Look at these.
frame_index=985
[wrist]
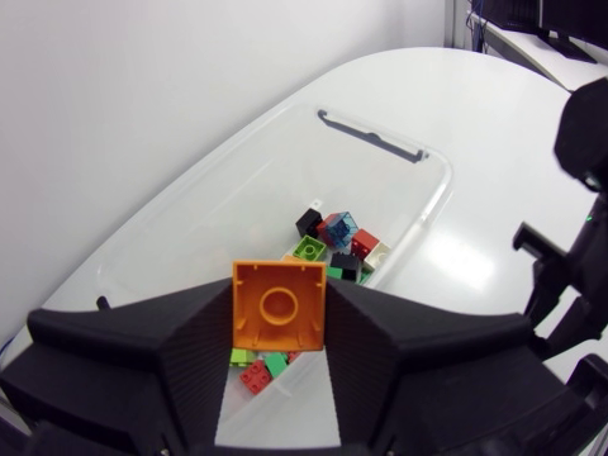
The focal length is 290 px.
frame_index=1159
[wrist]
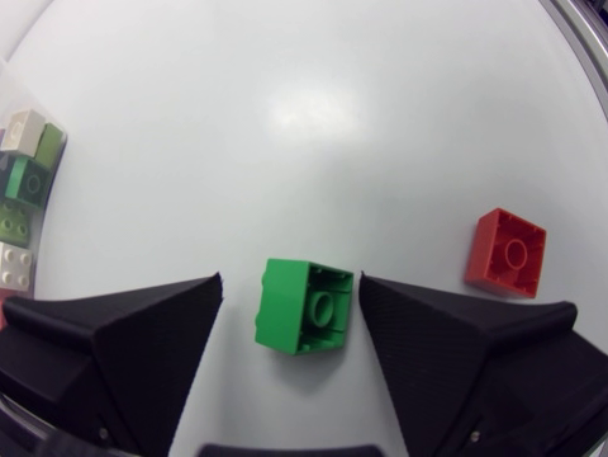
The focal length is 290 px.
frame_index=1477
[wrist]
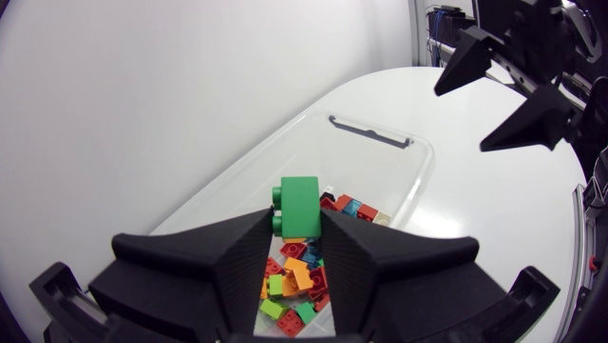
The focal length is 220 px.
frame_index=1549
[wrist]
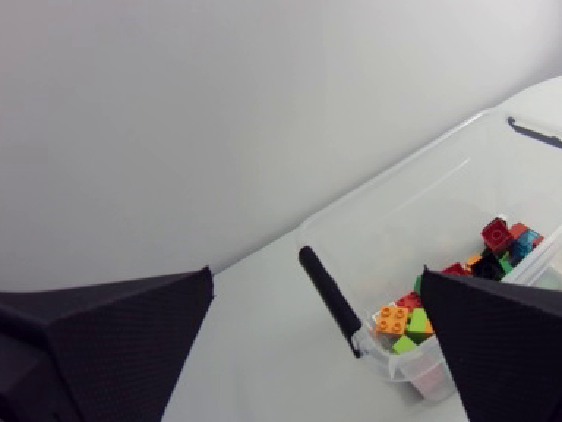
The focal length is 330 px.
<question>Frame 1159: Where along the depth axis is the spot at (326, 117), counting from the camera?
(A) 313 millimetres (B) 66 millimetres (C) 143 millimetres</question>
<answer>(C) 143 millimetres</answer>
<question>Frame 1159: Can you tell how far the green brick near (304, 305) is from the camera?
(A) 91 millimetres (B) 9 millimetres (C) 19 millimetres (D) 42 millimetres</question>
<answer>(A) 91 millimetres</answer>
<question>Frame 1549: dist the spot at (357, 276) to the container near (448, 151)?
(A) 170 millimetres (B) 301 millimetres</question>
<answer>(A) 170 millimetres</answer>
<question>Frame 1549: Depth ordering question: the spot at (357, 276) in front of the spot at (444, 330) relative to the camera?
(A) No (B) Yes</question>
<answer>(A) No</answer>
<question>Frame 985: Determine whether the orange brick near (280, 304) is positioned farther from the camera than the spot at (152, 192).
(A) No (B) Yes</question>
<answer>(A) No</answer>
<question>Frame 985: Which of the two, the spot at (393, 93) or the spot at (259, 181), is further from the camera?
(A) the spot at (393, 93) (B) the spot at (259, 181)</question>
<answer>(A) the spot at (393, 93)</answer>
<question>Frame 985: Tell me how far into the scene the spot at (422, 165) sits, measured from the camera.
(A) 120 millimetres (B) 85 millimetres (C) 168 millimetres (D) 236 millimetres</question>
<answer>(D) 236 millimetres</answer>
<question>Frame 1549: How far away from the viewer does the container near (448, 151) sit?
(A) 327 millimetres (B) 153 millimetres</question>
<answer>(A) 327 millimetres</answer>
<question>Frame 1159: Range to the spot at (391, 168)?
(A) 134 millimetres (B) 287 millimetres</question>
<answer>(A) 134 millimetres</answer>
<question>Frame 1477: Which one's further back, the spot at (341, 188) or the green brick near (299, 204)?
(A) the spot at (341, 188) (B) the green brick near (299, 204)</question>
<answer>(A) the spot at (341, 188)</answer>
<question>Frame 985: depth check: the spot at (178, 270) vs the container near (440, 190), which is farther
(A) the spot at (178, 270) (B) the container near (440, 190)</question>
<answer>(A) the spot at (178, 270)</answer>
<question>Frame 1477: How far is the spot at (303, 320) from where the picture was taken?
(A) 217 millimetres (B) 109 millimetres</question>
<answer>(A) 217 millimetres</answer>
